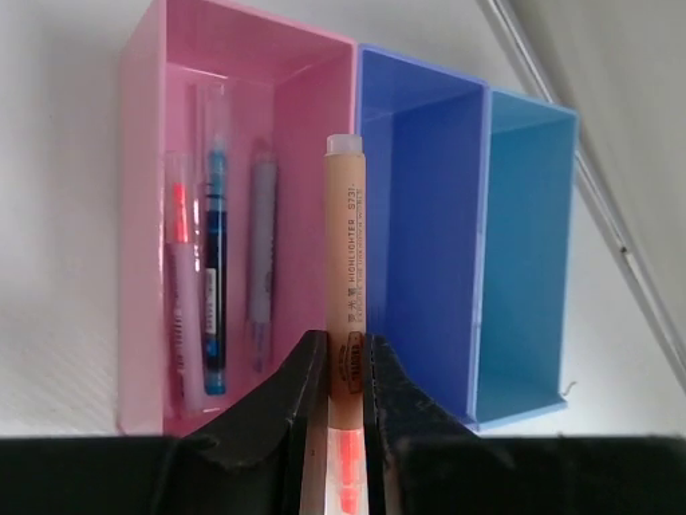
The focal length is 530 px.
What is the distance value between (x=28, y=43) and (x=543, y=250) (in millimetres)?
265

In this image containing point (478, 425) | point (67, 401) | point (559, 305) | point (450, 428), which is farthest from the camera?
point (559, 305)

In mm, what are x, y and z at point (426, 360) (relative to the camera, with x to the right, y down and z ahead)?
(45, 55, 276)

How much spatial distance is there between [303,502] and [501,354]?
26.3 cm

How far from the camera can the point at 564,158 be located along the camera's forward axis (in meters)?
0.290

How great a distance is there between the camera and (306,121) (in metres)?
0.234

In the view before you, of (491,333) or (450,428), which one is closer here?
(450,428)

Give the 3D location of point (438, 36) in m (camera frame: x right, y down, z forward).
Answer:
(0.059, -0.136, 0.327)

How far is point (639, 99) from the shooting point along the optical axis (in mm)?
386

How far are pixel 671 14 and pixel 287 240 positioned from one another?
0.289m

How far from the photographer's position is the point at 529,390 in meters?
0.300

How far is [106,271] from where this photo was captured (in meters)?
0.227

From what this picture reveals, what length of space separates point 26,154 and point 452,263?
0.190 meters

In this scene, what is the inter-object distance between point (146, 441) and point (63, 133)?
0.216m

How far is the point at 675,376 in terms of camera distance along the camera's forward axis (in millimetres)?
524

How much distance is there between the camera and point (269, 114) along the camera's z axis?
0.856 ft

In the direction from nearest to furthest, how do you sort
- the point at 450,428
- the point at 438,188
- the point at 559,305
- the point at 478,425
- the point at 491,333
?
the point at 450,428 < the point at 478,425 < the point at 438,188 < the point at 559,305 < the point at 491,333

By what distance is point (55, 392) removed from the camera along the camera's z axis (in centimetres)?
21.9

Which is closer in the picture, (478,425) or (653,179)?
(478,425)

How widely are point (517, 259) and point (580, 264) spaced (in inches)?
5.43

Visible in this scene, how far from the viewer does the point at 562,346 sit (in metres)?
0.289

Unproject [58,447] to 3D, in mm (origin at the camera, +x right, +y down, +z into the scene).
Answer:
(-19, 12, 34)

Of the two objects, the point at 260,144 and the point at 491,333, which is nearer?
the point at 260,144
